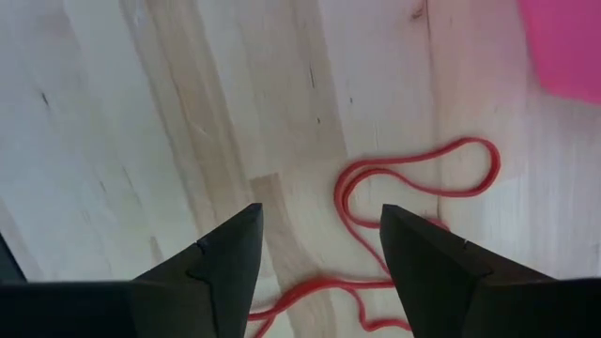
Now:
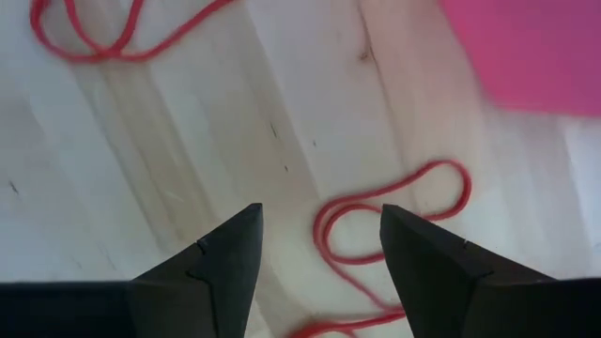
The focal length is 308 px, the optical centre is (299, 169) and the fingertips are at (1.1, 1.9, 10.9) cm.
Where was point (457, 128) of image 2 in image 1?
[497, 107]
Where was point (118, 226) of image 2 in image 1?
[143, 154]
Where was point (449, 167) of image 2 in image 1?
[480, 146]
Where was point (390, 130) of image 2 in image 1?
[429, 98]
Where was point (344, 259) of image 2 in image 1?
[361, 221]
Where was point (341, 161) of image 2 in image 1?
[374, 123]
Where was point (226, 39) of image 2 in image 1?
out of view
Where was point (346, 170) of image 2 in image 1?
[378, 133]
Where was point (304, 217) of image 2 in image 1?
[328, 173]
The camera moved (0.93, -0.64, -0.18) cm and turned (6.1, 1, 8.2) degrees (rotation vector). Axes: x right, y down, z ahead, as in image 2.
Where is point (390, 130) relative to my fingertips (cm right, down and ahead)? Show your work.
Match in image 1: (429, 98)
Lens distortion: small
Corrected for the turn = (429, 98) rotated by (-6.1, -1, -8.2) degrees = (411, 115)
Disparity in x = 411 - 390 = 21 px
Pixels from centre = 411 - 299 = 112 px
Depth = (focal length * move right - pixels from centre * move ahead) / disparity = (308 * 0.93 - 112 * (-0.18)) / 21 = (286.44 - (-20.16)) / 21 = 306.6 / 21 = 14.6 cm
Right of the camera = (x - centre x) * depth / focal length = (390 - 299) * 14.6 / 308 = 4.3 cm
Down from the camera = (y - centre y) * depth / focal length = (130 - 169) * 14.6 / 308 = -1.8 cm
Offset = (right, down, depth) - fingertips = (4.3, -1.8, 14.6) - (1.1, 1.9, 10.9) = (3.2, -3.7, 3.7) cm
Between the fingers? no
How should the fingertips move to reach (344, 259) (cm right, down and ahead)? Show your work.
Match in image 1: (361, 221)
Lens distortion: small
Corrected for the turn = (361, 221) rotated by (-6.1, -1, -8.2) degrees = (366, 246)
Disparity in x = 366 - 344 = 22 px
Pixels from centre = 366 - 299 = 67 px
Depth = (focal length * move right - pixels from centre * move ahead) / disparity = (308 * 0.93 - 67 * (-0.18)) / 22 = (286.44 - (-12.06)) / 22 = 298.5 / 22 = 13.6 cm
Right of the camera = (x - centre x) * depth / focal length = (344 - 299) * 13.6 / 308 = 2.0 cm
Down from the camera = (y - centre y) * depth / focal length = (259 - 169) * 13.6 / 308 = 4.0 cm
Offset = (right, down, depth) - fingertips = (2.0, 4.0, 13.6) - (1.1, 1.9, 10.9) = (0.9, 2.1, 2.7) cm
Between the fingers? no
